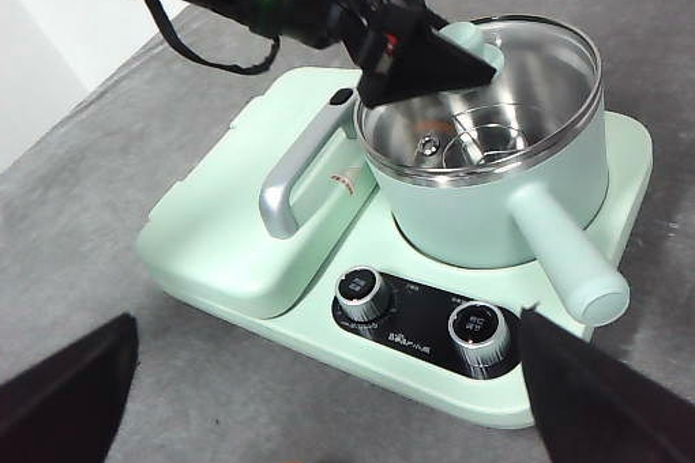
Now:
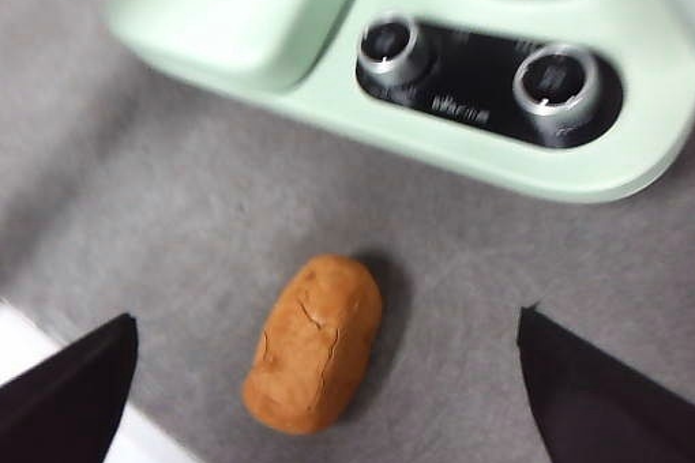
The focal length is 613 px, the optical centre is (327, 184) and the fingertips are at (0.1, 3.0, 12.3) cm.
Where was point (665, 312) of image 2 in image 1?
out of view
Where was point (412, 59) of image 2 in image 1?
[375, 301]
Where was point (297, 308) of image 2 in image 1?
out of view
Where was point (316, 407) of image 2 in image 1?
out of view
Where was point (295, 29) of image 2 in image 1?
[288, 270]
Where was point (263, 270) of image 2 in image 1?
out of view
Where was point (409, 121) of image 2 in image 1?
[370, 350]
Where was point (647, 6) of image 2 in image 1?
[541, 279]
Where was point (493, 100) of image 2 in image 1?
[434, 338]
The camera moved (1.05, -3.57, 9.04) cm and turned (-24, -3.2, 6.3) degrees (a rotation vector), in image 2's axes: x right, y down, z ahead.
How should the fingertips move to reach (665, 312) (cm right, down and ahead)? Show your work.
Match in image 1: out of view, so can't triangulate
Depth ≈ 27.5 cm
Right of the camera = (x − centre x) × depth / focal length = (665 − 327) × 27.5 / 613 = 15.2 cm
Down from the camera = (y − centre y) × depth / focal length = (312 − 184) × 27.5 / 613 = 5.7 cm
From the fingertips = (right, down, depth) − fingertips = (15.2, 5.7, 27.5) − (0.1, 3.0, 12.3) = (15.1, 2.7, 15.2) cm
Would closing now pinch that exact spot? no
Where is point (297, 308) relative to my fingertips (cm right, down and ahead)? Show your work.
Match in image 1: out of view, so can't triangulate
Depth ≈ 30.9 cm
Right of the camera = (x − centre x) × depth / focal length = (297 − 327) × 30.9 / 613 = -1.5 cm
Down from the camera = (y − centre y) × depth / focal length = (308 − 184) × 30.9 / 613 = 6.3 cm
From the fingertips = (right, down, depth) − fingertips = (-1.5, 6.3, 30.9) − (0.1, 3.0, 12.3) = (-1.6, 3.3, 18.6) cm
Would closing now pinch that exact spot? no
